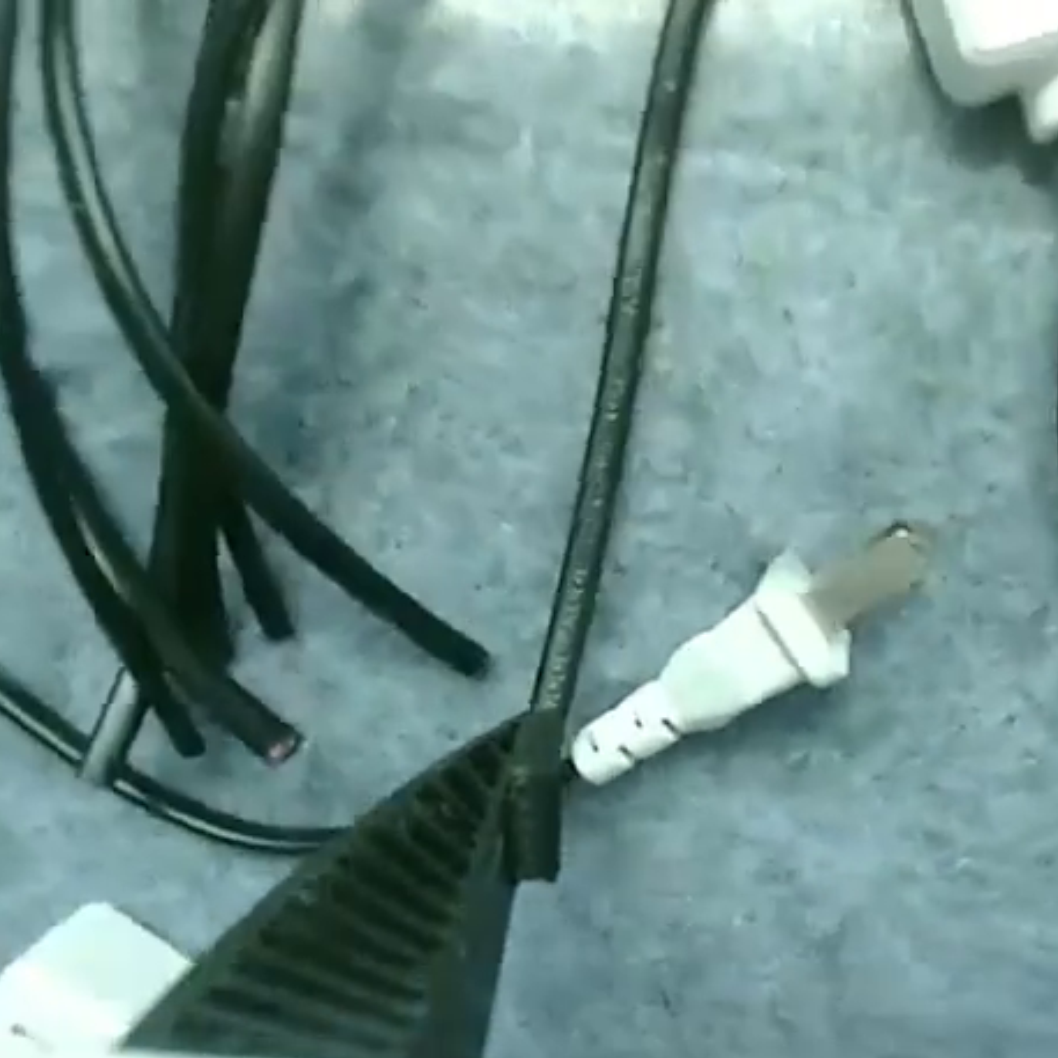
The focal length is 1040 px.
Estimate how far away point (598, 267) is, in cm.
14.1
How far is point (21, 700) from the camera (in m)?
0.156
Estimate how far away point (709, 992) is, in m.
0.148
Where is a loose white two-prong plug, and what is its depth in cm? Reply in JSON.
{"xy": [741, 660], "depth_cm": 13.6}
